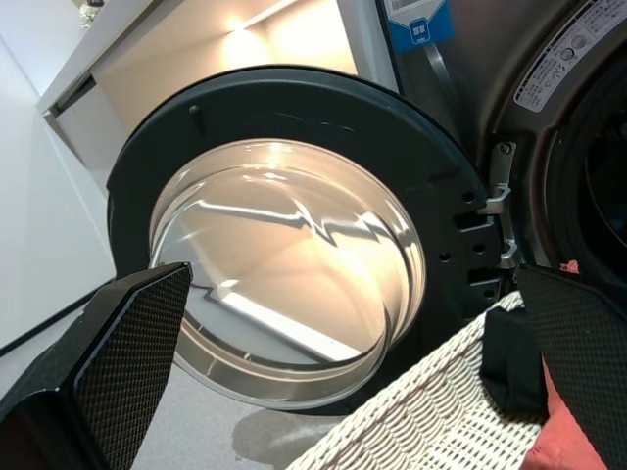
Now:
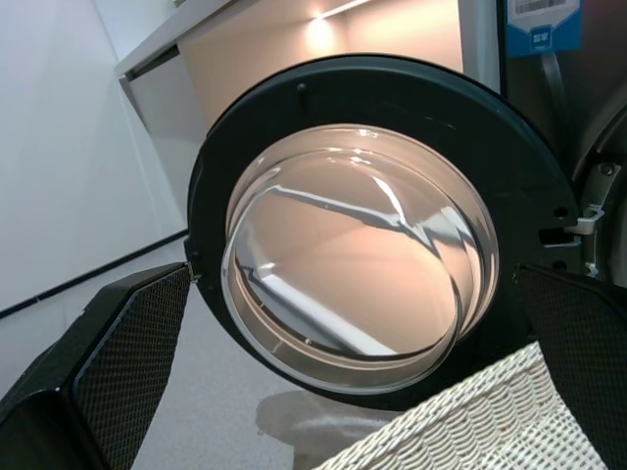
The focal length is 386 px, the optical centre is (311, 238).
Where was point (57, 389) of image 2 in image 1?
on the gripper
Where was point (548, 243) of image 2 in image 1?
[463, 227]
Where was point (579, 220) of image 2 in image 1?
[488, 201]
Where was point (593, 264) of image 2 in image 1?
[512, 240]
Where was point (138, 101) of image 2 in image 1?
[68, 136]
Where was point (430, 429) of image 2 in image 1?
[371, 435]
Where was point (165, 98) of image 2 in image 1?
[92, 130]
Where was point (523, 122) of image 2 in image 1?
[418, 115]
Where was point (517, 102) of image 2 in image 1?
[413, 94]
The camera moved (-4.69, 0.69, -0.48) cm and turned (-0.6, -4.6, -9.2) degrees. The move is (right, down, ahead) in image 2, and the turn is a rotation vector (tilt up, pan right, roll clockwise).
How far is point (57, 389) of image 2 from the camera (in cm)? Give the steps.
In image 1: it moves with the camera, so can't triangulate
Depth by eye ≈ 5.8 cm
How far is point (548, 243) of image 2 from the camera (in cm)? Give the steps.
In image 1: (463, 227)
Lens distortion: small
Corrected for the turn = (463, 227) rotated by (0.6, 4.6, 9.2) degrees = (500, 250)
Parallax in x = 500 - 548 = -48 px
Pixels from centre = 500 - 311 = 189 px
Depth = (focal length * move right - pixels from centre * move ahead) / parallax = (386 * (-4.69) - 189 * (-0.48)) / (-48) = (-1810.34 - (-90.72)) / (-48) = -1719.62 / (-48) = 35.8 cm
